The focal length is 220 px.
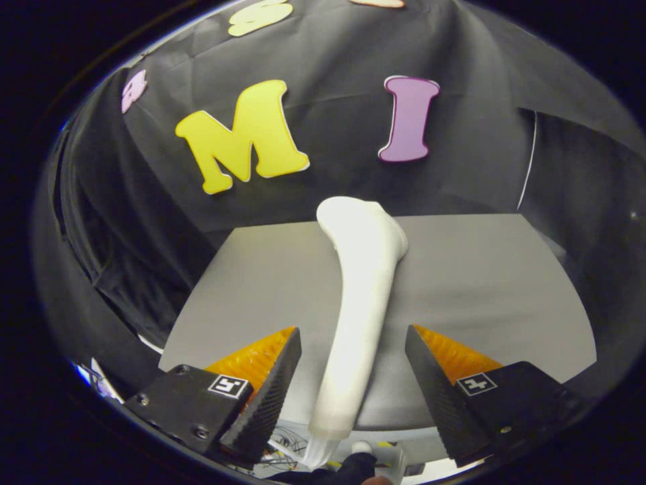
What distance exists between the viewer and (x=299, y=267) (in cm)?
27.5

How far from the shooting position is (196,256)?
32.3cm

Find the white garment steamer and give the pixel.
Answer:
[360, 304]

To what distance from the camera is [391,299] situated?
19.3 cm

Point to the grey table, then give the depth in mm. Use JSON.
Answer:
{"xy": [478, 283], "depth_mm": 171}

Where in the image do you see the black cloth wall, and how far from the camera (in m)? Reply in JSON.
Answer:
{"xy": [336, 134], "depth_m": 0.540}

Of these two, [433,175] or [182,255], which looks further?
[433,175]

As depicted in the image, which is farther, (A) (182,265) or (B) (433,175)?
(B) (433,175)

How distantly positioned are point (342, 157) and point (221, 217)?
53.6 cm

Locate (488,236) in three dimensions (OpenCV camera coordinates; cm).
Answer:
(21.7, -1.1, 22.5)

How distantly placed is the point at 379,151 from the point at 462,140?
27.0 cm

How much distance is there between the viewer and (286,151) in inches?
22.83

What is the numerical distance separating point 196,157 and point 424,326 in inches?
32.53

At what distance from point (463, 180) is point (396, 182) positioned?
233 millimetres

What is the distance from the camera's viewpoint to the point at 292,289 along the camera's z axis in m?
0.242

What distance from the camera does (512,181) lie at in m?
0.508

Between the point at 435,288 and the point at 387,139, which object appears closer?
the point at 435,288

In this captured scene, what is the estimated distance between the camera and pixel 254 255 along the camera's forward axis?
32.2 centimetres

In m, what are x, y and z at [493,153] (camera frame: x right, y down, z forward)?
(0.530, -0.341, 0.473)

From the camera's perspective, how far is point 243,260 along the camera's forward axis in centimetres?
32.1
